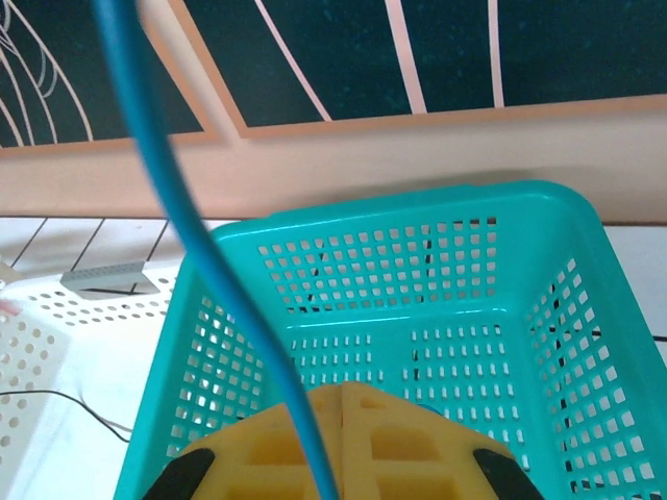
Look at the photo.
Seen from the camera, the spot at x=623, y=239 lies at a depth of 327 millimetres.
The spot at x=469, y=268 appears at a camera distance of 292 millimetres.
The z-distance from the camera to the spot at x=102, y=175 is 444 millimetres.
The camera sees the spot at x=270, y=28 at a depth of 271 millimetres.
Of the spot at x=107, y=220 and the spot at x=378, y=454, the one in front from the camera's view is the spot at x=378, y=454.
From where the picture was taken, the spot at x=365, y=433 is about 68 millimetres away.
The spot at x=107, y=220 and the spot at x=469, y=268 are 436 millimetres apart.
